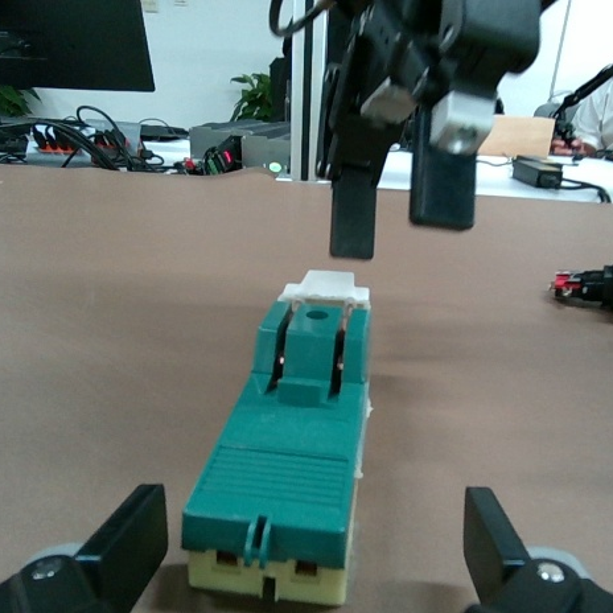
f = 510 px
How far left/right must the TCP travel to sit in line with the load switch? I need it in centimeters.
0.8 cm left
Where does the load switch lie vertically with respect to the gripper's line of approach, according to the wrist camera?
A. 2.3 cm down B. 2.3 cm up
B.
